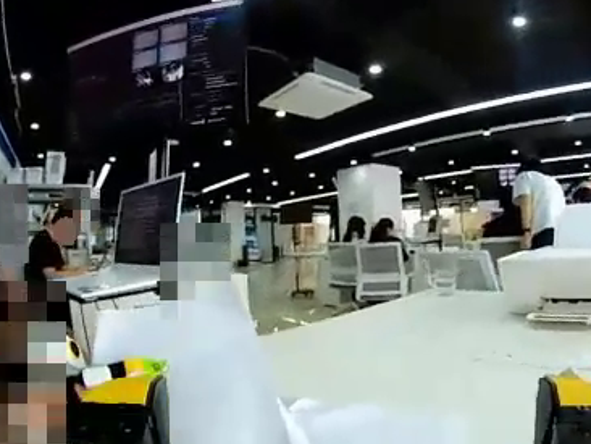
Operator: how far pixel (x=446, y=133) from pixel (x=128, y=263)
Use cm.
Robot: About 529.6 cm.
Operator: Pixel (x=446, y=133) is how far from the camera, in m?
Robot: Approximately 5.019 m.
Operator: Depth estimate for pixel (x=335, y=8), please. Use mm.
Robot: It's 2461 mm away.
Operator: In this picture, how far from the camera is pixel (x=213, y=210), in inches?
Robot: 215.6 in, roughly.
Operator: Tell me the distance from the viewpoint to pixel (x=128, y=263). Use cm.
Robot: Somewhere near 87.7 cm.
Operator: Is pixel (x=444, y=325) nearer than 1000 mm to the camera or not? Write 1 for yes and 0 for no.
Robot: 1
